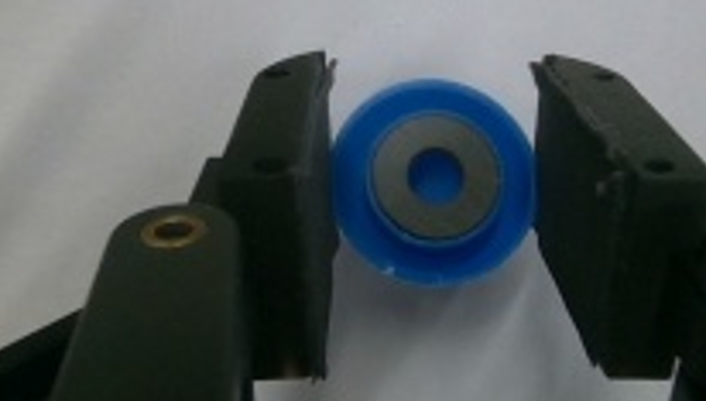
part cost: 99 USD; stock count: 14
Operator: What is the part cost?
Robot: The part cost is 99 USD.
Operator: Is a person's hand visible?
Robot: No, there isn't one.
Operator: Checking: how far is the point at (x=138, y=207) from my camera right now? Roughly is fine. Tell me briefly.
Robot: 12 cm.
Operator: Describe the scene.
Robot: Two black gripper jaws are on either side of a round blue object with a grey ring set in its middle. Behind them is a plain, pale surface with soft shading.
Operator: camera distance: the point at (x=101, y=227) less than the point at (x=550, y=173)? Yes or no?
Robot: No.
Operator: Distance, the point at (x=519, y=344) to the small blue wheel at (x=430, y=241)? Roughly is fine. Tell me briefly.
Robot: It comes to 3 cm.
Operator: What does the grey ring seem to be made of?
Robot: The grey ring seems to be made of metal.
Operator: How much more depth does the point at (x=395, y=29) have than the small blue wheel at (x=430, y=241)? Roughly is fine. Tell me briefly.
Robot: Just about 4 cm.
